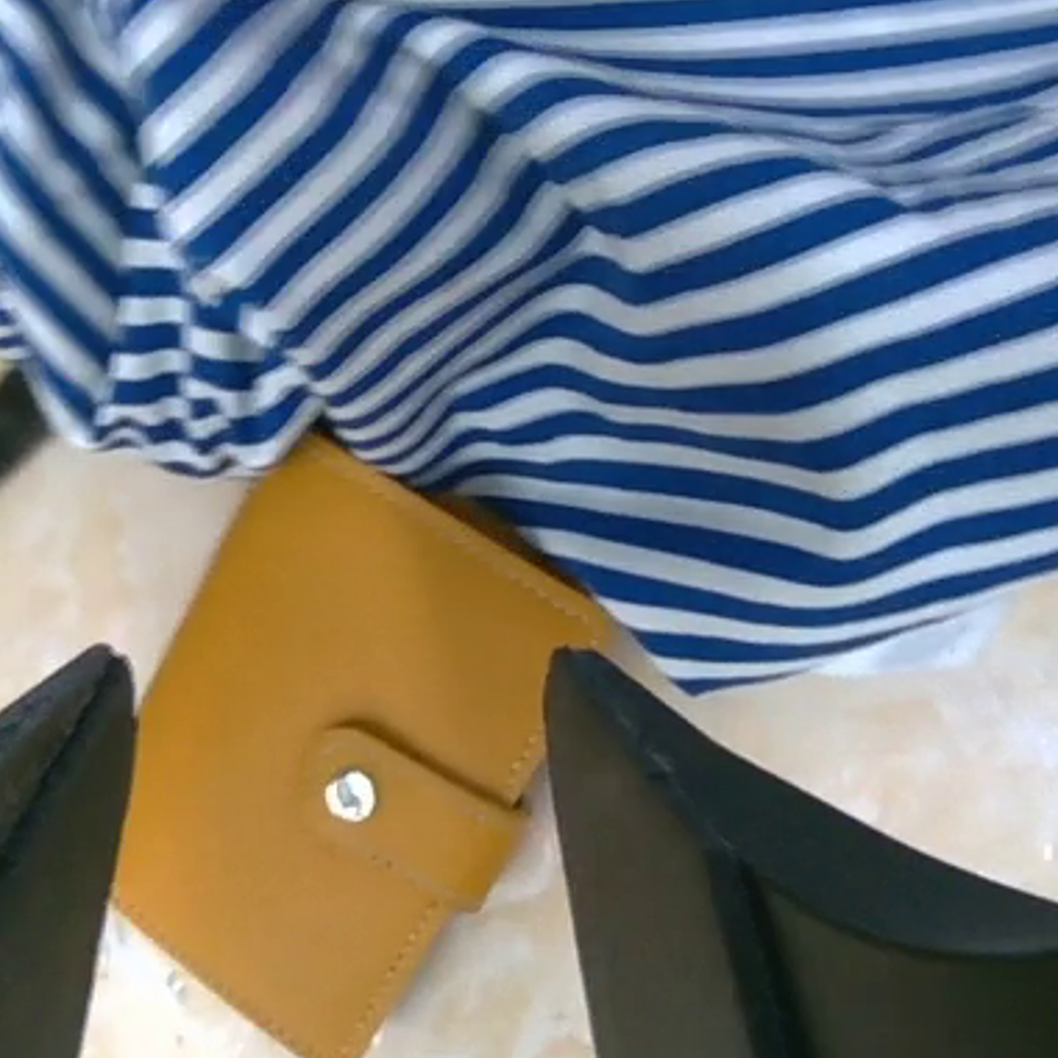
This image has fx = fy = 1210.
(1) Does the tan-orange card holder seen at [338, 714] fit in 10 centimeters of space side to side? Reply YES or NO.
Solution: YES
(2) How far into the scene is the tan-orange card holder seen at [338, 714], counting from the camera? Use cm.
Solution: 22.3
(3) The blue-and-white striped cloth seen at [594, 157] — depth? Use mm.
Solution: 152
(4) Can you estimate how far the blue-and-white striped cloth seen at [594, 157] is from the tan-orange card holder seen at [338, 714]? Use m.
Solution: 0.115
